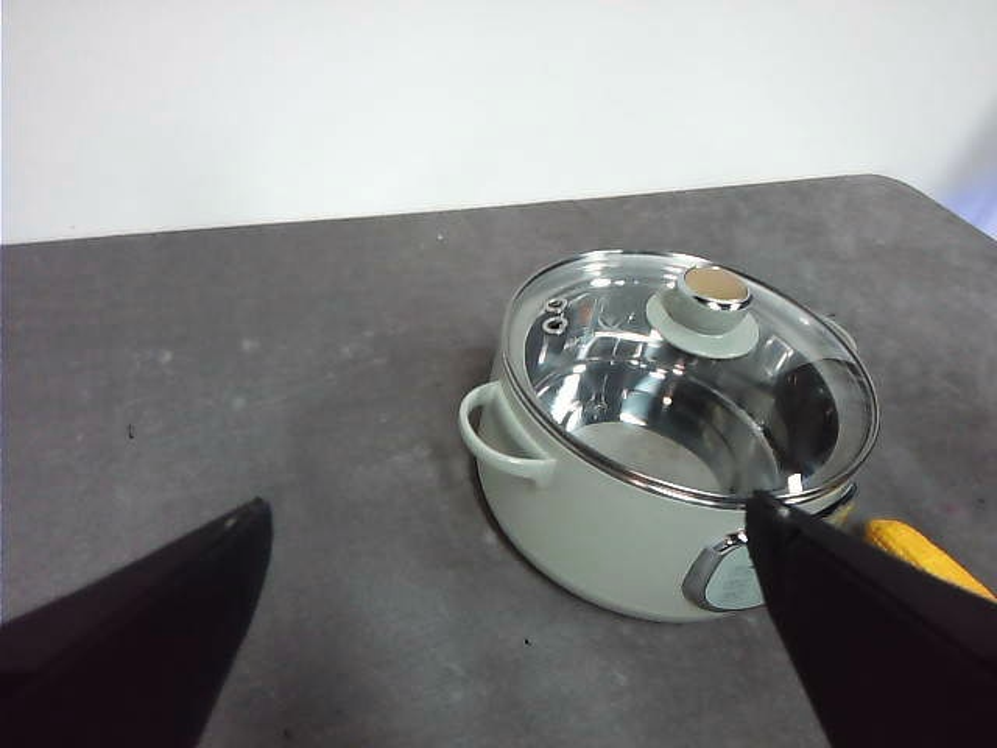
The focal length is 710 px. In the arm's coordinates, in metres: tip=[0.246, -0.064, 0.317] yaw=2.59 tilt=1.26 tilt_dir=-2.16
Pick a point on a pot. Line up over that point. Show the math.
Pot: pixel (622, 524)
Where the gripper would land: below the picture
Error right in the picture ≈ 0.086 m
Error up in the picture ≈ 0.167 m
Picture right, in the arm's axes = (cos(yaw), sin(yaw)) = (cos(2.59), sin(2.59)) = (-0.852, 0.524)
Picture up, in the arm's axes = (-sin(yaw), cos(yaw)) = (-0.524, -0.852)
Move = error right * picture right + error up * picture up = 0.086 * (-0.852, 0.524) + 0.167 * (-0.524, -0.852) = (-0.161, -0.097) m
New position = tip + move = (0.246, -0.064) + (-0.161, -0.097) = (0.085, -0.161) m
Distance to move = sqrt((-0.161)^2 + (-0.097)^2) = 0.188 m
Lined up before the move (within 0.02 m)? 0.188 >= 0.02, so no
